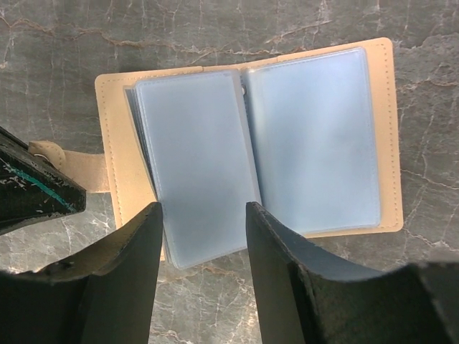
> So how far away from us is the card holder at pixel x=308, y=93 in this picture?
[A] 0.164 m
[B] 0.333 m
A
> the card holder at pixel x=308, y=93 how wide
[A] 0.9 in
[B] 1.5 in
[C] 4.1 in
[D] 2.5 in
D
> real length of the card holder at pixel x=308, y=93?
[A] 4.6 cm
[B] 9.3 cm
B
